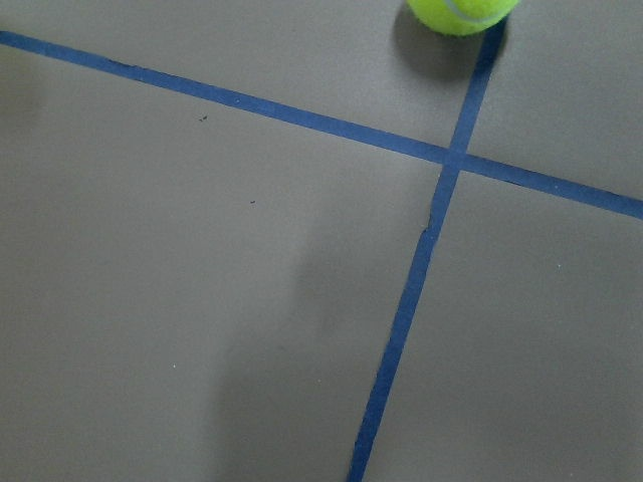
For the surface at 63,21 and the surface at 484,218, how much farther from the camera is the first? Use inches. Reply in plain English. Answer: Approximately 2.1 inches.
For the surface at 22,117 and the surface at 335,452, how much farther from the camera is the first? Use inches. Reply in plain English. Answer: Approximately 2.1 inches.
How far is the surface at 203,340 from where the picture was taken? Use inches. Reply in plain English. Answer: The camera is 11.3 inches from the surface at 203,340.
